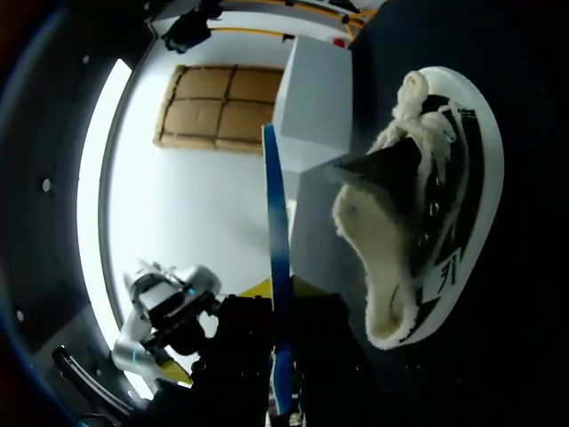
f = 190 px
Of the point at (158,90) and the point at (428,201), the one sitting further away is the point at (158,90).
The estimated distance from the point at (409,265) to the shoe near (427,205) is 3.1 cm.
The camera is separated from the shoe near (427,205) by 7.5 cm.
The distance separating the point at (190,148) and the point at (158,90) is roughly 83.1 cm.
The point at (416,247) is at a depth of 7.4 cm.
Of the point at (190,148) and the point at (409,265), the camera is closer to the point at (409,265).
